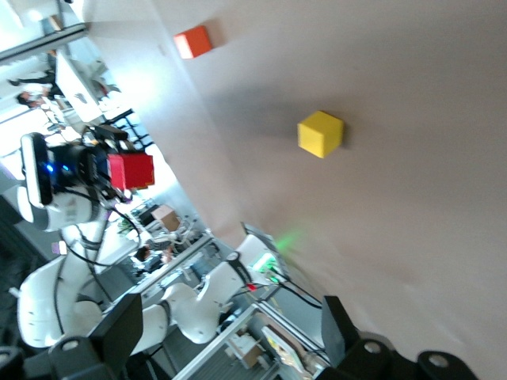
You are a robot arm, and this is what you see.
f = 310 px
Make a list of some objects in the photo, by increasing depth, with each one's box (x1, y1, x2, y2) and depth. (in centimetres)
yellow cube: [298, 111, 344, 158]; 46.9 cm
red block: [173, 25, 212, 59]; 63.7 cm

